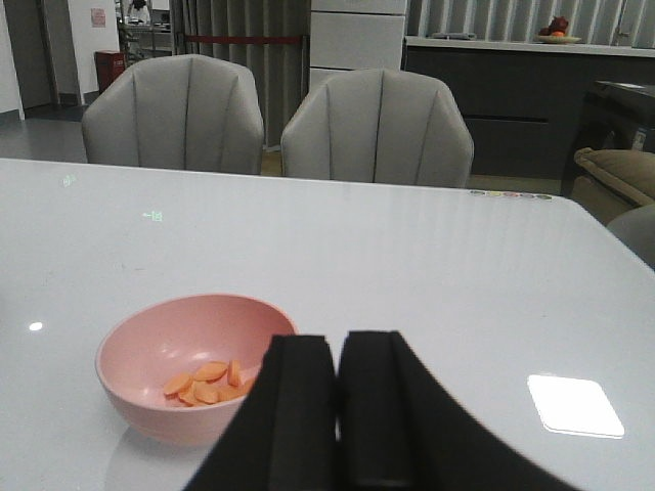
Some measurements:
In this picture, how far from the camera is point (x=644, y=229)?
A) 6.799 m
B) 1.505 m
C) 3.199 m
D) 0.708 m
D) 0.708 m
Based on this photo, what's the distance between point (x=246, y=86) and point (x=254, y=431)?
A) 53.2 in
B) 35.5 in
A) 53.2 in
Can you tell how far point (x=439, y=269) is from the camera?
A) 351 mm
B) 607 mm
B) 607 mm
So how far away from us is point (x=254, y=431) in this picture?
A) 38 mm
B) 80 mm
B) 80 mm
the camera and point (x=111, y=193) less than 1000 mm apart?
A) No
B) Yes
B) Yes
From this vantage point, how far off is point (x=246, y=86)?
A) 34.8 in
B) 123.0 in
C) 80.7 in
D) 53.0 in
D) 53.0 in
